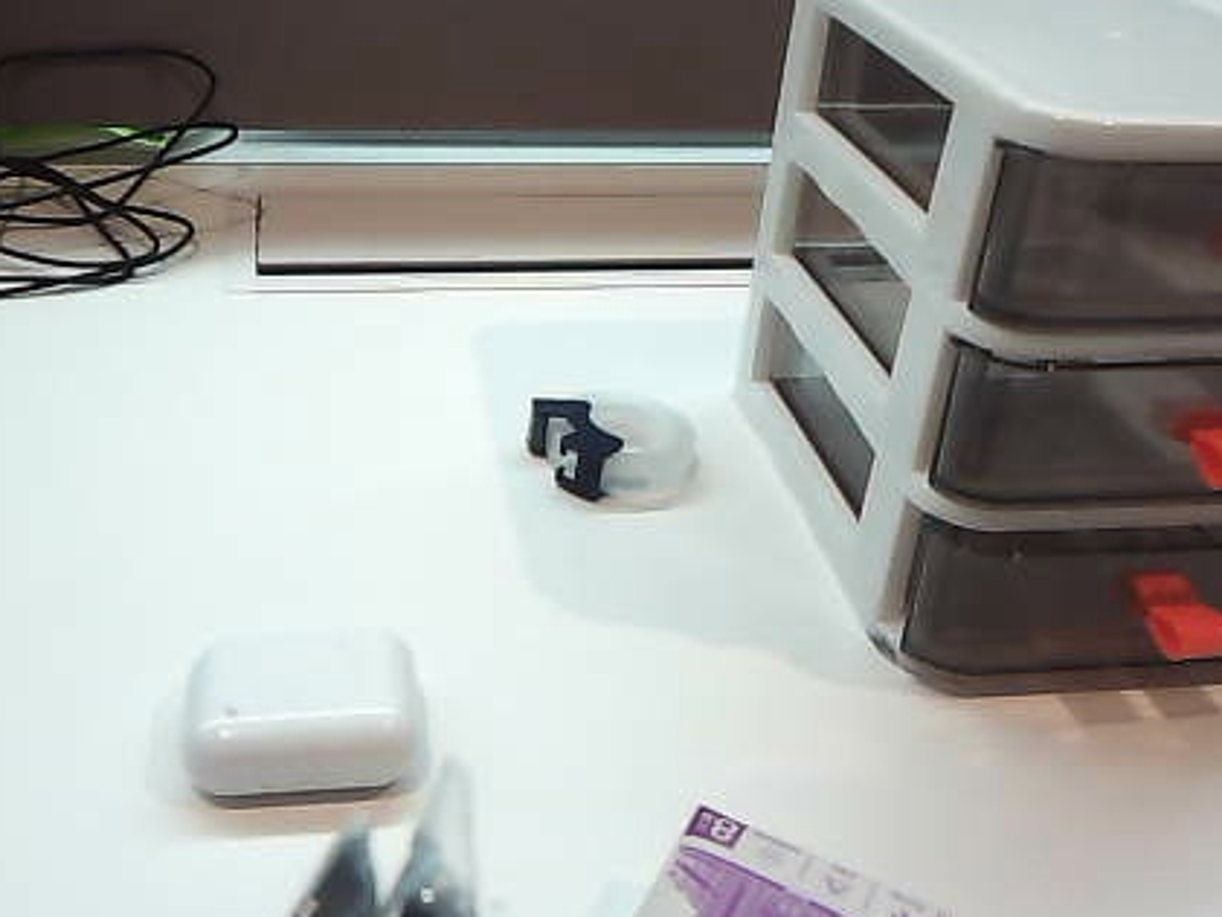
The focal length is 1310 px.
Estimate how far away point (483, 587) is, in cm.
37.9
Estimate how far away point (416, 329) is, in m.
0.519
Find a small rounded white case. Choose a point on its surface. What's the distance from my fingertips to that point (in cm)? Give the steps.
Where the fingertips would meet: at (389, 879), depth ≈ 9.5 cm
Small rounded white case: at (306, 712), depth ≈ 30.2 cm
Forward = object depth − fingertip depth = 30.2 − 9.5 = 20.7 cm
Right of the fingertips ≈ -3.9 cm
Down from the fingertips ≈ 4.5 cm
Total distance = √(forward² + right² + down²) = √(20.7² + (-3.9)² + 4.5²) = 21.5 cm
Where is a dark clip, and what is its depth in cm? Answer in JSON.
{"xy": [602, 445], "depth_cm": 42.3}
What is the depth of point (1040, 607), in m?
0.340
